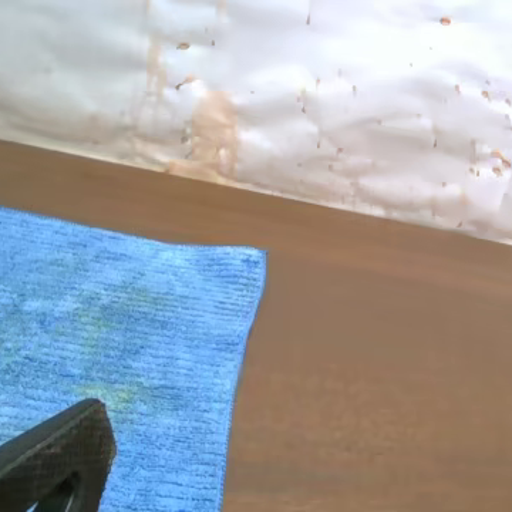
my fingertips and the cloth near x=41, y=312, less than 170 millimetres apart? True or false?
False
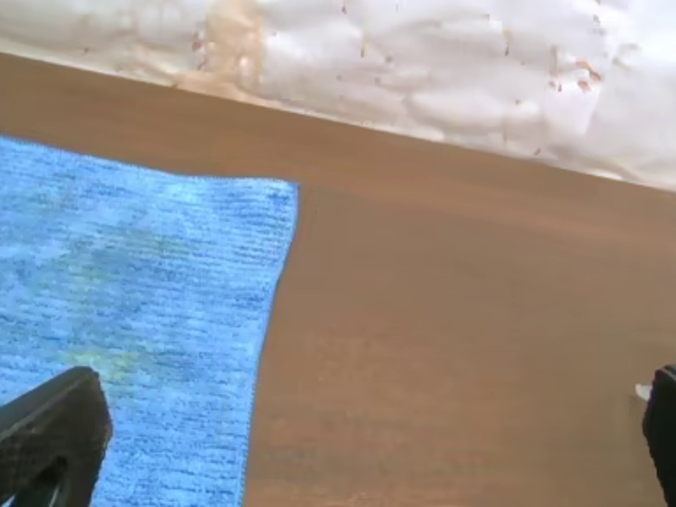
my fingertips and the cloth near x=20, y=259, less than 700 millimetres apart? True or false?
True
